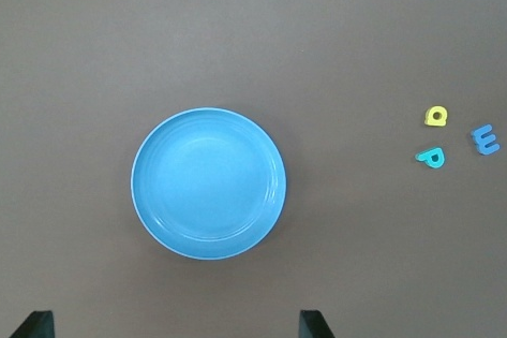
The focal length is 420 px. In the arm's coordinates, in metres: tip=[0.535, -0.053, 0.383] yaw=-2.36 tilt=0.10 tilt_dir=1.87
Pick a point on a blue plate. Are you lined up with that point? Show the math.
Blue plate: at (208, 174)
Where the gripper would land: (210, 157)
Offset right in the picture: about -0.003 m
Offset up in the picture: about -0.023 m
Picture right, in the arm's axes = (cos(yaw), sin(yaw)) = (cos(-2.36), sin(-2.36)) = (-0.710, -0.704)
Picture up, in the arm's axes = (-sin(yaw), cos(yaw)) = (0.704, -0.710)
Move = offset right * picture right + offset up * picture up = -0.003 * (-0.710, -0.704) + (-0.023) * (0.704, -0.710) = (-0.014, 0.018) m
Goal = tip + move = (0.535, -0.053) + (-0.014, 0.018) = (0.521, -0.035) m
Length of the move = sqrt((-0.014)^2 + 0.018^2) = 0.023 m
Lined up (within 0.02 m)? 0.023 >= 0.02, so no
